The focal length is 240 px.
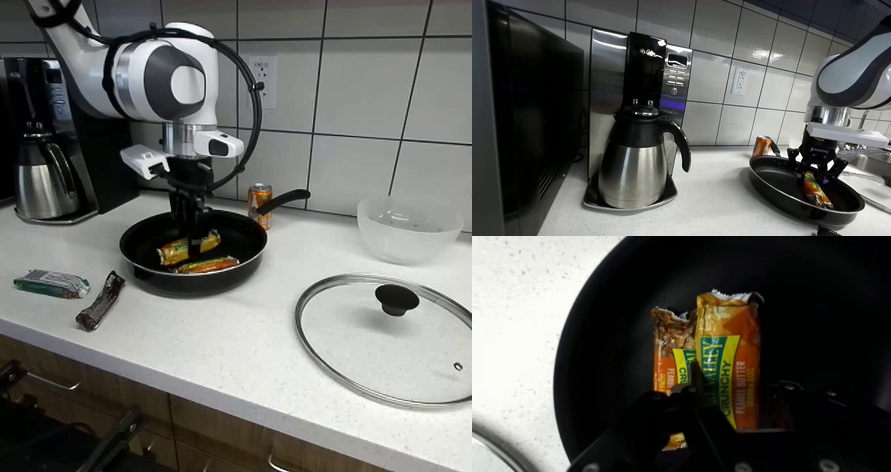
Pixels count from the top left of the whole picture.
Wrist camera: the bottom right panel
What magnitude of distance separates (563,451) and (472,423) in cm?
9.2

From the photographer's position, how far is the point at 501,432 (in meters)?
0.239

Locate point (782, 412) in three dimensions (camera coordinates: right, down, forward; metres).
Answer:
(0.046, 0.028, 0.110)

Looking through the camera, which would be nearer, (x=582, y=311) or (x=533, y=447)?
(x=582, y=311)

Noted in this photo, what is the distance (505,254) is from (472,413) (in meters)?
0.157

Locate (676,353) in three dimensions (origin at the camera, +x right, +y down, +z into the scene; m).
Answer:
(-0.006, 0.001, 0.181)

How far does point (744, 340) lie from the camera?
14.7cm

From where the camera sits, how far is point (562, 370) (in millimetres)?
156

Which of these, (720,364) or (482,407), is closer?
(720,364)

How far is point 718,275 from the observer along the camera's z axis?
0.630 feet

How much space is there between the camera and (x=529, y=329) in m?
0.211

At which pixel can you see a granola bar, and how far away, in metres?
[729, 366], 0.149 metres

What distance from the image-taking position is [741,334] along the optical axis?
0.479 ft

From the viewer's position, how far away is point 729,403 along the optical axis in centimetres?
15.2

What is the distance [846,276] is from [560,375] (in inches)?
8.62

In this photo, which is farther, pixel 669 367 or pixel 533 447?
pixel 533 447

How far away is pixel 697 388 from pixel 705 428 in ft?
0.130

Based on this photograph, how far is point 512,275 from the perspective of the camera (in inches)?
7.87
